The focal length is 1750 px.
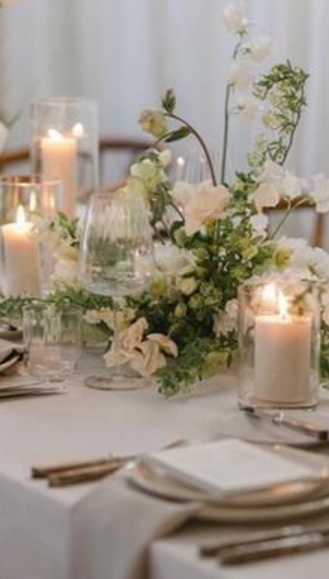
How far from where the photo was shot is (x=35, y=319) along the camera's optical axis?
2459 mm

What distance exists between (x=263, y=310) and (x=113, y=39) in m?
3.70

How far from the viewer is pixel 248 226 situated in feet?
7.96

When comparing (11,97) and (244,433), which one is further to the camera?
(11,97)

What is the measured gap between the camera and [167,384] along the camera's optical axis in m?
2.34

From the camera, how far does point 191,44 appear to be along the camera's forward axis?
5.52 m

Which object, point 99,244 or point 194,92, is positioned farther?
point 194,92

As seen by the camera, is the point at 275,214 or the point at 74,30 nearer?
the point at 275,214

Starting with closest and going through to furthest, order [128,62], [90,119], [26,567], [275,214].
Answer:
[26,567] → [90,119] → [275,214] → [128,62]

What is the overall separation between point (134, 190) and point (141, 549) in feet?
2.62

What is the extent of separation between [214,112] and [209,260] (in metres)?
3.00

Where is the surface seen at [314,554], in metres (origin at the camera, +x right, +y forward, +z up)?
(0.15, 1.72, -0.26)

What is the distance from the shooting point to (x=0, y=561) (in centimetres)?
201

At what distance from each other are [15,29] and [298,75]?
3815 millimetres

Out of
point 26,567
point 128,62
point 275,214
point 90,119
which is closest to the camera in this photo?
point 26,567

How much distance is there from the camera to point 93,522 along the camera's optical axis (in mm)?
1811

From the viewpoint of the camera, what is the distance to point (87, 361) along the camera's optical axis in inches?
99.7

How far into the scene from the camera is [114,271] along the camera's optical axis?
7.75 ft

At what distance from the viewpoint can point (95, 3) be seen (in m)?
5.85

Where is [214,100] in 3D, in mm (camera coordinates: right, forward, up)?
(155, 5453, 591)

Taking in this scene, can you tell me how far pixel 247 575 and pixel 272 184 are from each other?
842mm

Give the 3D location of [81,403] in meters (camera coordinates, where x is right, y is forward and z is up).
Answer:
(-0.11, 2.31, -0.15)

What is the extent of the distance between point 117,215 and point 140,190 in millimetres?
109
